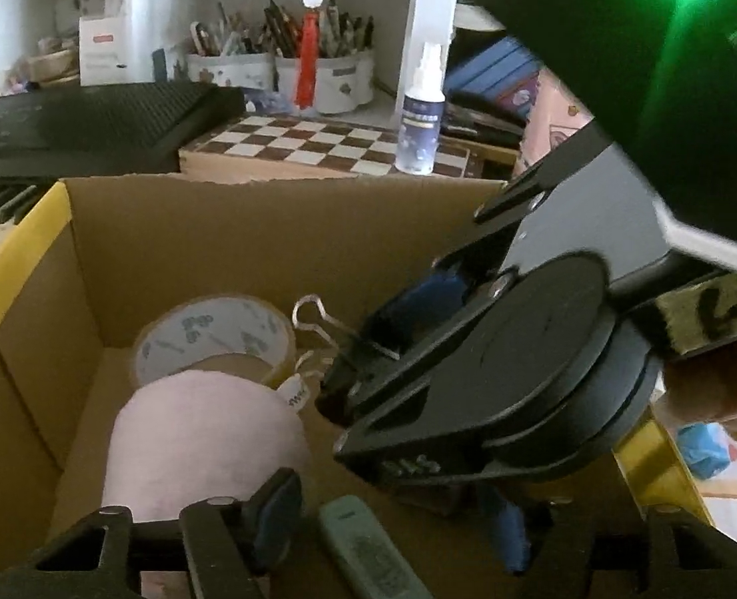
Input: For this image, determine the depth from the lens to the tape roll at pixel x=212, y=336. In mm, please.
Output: 275 millimetres.
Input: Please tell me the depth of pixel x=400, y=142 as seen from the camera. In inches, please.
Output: 16 inches.
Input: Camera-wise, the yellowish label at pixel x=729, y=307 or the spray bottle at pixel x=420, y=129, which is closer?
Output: The yellowish label.
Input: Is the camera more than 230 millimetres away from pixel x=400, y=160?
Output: Yes.
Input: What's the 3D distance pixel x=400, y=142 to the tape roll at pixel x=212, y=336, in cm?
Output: 24 centimetres.
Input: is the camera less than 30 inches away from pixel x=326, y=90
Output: Yes.
